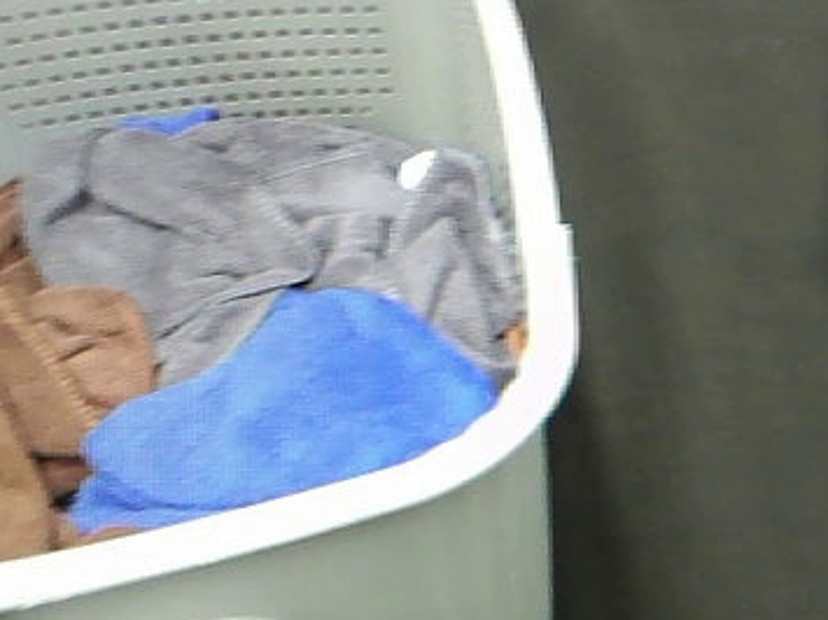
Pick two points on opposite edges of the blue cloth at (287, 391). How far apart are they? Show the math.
Actual size ~ 13.5 cm
Endpoints: (84, 447), (453, 346)
Size in pixels = sqrt((453 - 84)**2 + (447 - 346)**2) = 383 px
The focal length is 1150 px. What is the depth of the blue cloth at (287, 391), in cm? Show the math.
Depth = focal length * actual size / size in pixels = 1150 * 13.5 / 383 = 40.5 cm
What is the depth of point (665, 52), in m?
0.667
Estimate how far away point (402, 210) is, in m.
0.492
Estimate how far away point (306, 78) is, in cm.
54.2
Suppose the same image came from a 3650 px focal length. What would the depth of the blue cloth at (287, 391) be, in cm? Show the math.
Depth = focal length * actual size / size in pixels = 3650 * 13.5 / 383 = 128.7 cm
